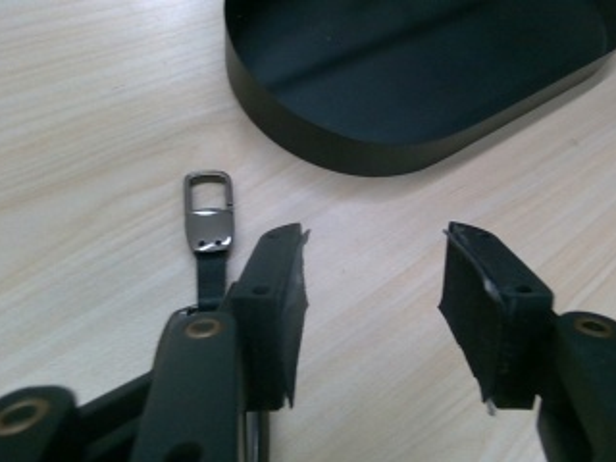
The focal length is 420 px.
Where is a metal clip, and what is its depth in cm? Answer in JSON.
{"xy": [208, 220], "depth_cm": 18.0}
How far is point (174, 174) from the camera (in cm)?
19.4
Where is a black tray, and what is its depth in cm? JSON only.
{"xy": [376, 81], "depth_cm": 24.2}
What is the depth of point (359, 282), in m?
0.191
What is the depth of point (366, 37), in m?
0.254
